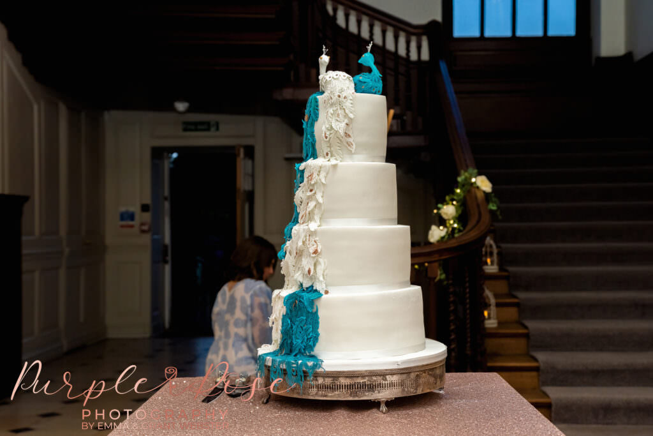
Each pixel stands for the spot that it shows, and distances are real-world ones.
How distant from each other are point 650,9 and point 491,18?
2.10m

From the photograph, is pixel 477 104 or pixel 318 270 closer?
pixel 318 270

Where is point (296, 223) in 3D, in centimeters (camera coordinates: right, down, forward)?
(-11, 2, 243)

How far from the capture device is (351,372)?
212 cm

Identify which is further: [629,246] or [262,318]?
[629,246]

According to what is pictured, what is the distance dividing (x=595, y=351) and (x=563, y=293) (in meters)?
0.62

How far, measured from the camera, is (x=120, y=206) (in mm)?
8578

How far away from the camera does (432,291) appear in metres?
3.84

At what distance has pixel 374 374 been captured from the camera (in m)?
2.13

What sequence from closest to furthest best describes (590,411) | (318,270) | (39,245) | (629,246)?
(318,270) < (590,411) < (629,246) < (39,245)

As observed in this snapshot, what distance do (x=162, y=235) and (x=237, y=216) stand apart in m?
1.52

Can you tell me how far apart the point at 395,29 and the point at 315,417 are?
18.1 ft

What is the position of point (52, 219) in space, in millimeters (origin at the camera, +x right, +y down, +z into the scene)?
(-2937, 14, 7258)

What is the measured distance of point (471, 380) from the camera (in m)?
2.69

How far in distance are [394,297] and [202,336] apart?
6475mm

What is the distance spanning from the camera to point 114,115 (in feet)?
28.1

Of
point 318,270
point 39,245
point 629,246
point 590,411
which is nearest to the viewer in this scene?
point 318,270

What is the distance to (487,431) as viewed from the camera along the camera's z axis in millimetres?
2002

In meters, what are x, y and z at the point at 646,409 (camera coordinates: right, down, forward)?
(1.83, 1.09, 3.87)

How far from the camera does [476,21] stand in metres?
9.34

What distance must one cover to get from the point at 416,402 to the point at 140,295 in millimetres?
6805

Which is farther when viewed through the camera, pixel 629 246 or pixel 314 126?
pixel 629 246

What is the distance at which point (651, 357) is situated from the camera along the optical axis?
14.0ft
